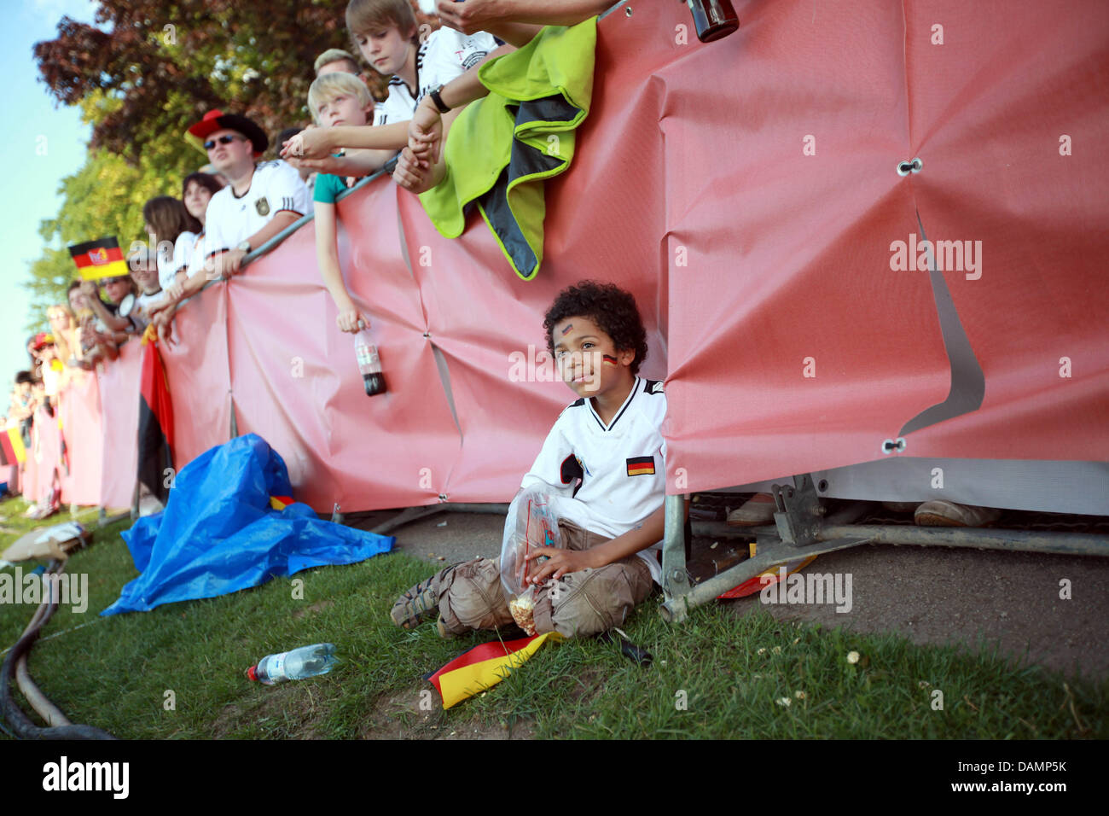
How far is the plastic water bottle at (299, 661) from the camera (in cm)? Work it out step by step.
Edges: (248, 677), (335, 656)
Physical span: about 32.5 cm
Span in the image = sqrt((335 - 248)^2 + (677 - 656)^2) = 89 px
Focal length: about 760 px
Depth = focal length * physical span / span in the image = 760 * 32.5 / 89 = 277.5 cm
